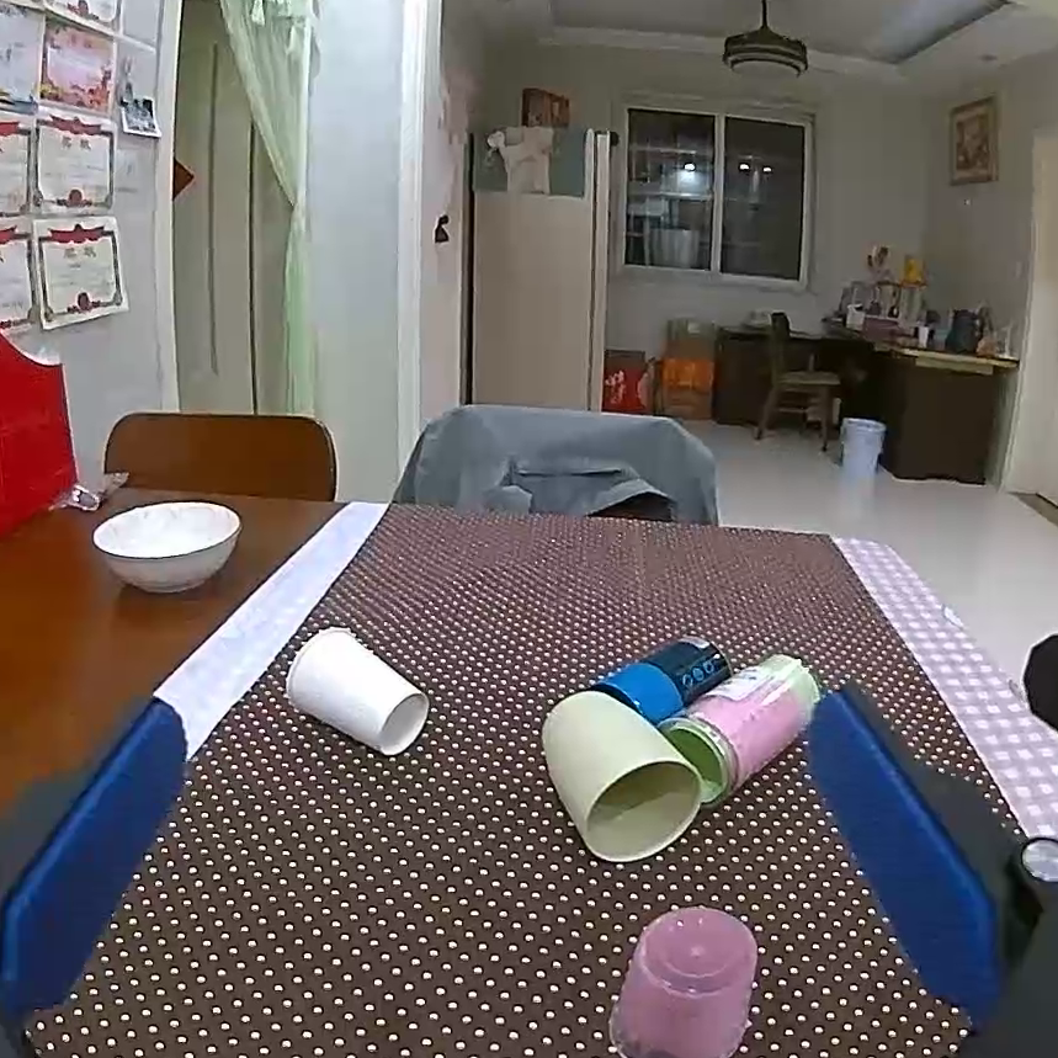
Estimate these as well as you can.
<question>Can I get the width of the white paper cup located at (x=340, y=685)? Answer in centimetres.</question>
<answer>I'd put it at 6.0 centimetres.</answer>
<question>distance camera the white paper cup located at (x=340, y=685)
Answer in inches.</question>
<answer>The depth is 20.6 inches.</answer>
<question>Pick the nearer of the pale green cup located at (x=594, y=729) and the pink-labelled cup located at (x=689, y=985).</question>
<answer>The pink-labelled cup is the nearer one.</answer>
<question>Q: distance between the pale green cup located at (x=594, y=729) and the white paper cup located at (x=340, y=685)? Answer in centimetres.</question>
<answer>~18.6 centimetres</answer>
